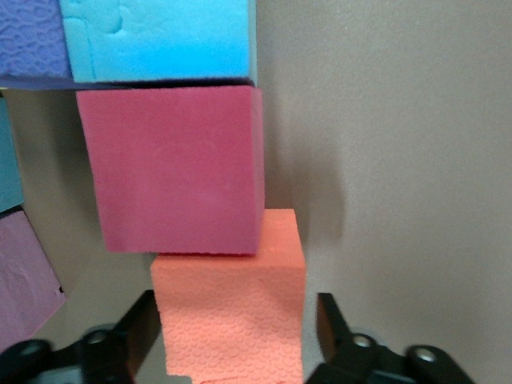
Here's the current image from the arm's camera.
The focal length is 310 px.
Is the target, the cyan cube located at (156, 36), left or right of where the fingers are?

left

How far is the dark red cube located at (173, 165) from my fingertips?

9.6 centimeters

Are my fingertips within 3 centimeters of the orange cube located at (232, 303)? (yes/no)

no

